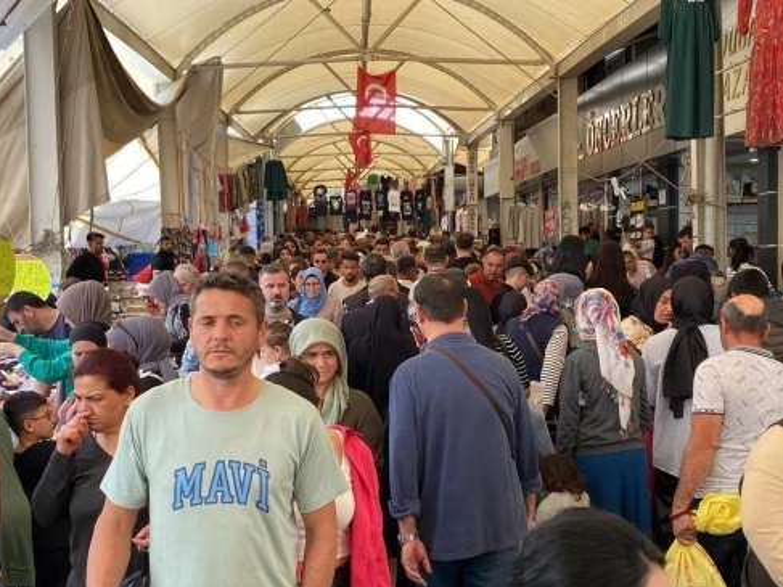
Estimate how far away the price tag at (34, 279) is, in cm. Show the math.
Edges: (17, 254), (46, 298)
Actual span ≈ 38.4 cm
Span in pixels = √((46 − 17)² + (298 − 254)²) = 53 px
Focal length ≈ 1110 px
Depth = focal length × actual span ÷ span in pixels = 1110 × 38.4 ÷ 53 = 804.2 cm
